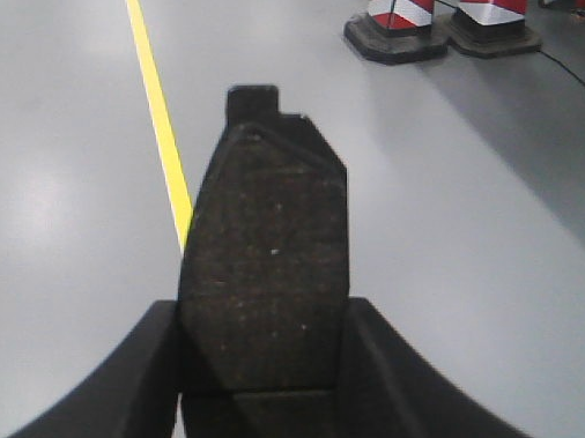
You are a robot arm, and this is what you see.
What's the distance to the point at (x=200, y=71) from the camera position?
roughly 2.12 metres
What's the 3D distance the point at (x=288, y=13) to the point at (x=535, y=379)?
roughly 1.86 metres
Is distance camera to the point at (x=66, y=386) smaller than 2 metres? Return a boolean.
true
